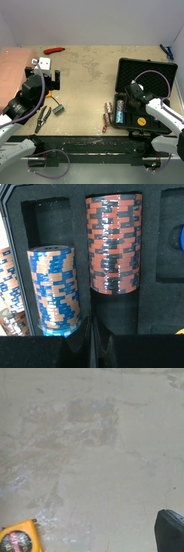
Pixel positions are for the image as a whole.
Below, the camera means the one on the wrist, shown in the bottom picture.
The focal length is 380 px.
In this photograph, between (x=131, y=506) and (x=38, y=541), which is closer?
(x=38, y=541)

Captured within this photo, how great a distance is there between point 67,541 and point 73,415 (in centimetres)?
18.4

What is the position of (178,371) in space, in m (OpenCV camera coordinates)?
(0.128, -0.132, 0.573)

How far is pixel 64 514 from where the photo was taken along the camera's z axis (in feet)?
1.58

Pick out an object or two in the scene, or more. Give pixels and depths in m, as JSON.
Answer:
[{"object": "yellow tape measure", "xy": [19, 546], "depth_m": 0.447}]

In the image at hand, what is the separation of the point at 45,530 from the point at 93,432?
15.4 centimetres

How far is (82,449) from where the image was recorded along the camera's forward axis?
1.719 feet

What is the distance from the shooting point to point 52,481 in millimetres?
505

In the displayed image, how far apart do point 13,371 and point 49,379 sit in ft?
0.21

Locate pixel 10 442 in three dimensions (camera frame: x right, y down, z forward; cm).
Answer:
(-11.7, -2.4, 53.7)

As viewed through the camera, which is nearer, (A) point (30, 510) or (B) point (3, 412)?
(A) point (30, 510)

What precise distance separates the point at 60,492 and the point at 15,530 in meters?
0.08

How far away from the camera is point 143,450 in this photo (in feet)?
1.70

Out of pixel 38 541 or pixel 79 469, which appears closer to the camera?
pixel 38 541

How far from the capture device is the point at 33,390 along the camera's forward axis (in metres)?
0.58

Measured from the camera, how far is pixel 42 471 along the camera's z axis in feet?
1.68

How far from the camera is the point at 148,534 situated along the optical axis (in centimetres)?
46.4

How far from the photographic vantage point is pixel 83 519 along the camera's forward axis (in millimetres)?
479
